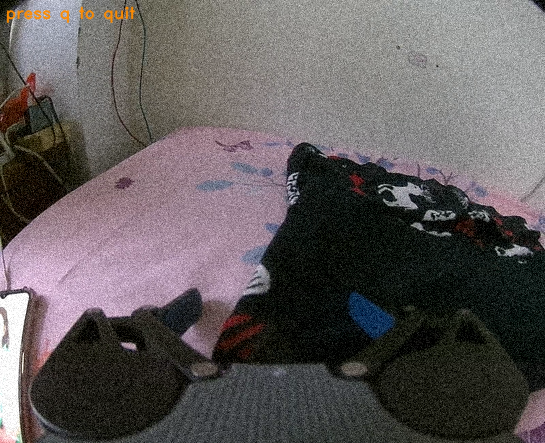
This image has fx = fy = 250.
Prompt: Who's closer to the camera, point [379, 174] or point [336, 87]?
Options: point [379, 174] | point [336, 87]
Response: point [379, 174]

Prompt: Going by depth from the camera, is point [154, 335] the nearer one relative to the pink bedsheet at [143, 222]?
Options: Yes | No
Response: Yes

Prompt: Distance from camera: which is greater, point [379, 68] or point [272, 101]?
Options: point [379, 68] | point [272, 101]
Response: point [272, 101]

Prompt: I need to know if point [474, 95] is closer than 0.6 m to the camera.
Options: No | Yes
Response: Yes

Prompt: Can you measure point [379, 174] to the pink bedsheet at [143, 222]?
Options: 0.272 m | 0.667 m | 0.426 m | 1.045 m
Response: 0.272 m

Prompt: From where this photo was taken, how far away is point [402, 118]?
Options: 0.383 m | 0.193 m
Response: 0.383 m

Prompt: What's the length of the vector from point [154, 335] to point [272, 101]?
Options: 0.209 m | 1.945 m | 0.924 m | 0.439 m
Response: 0.439 m

